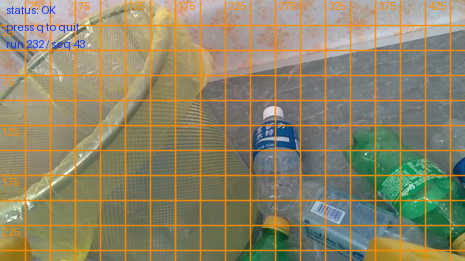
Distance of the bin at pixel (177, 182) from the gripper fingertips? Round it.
0.20 m.
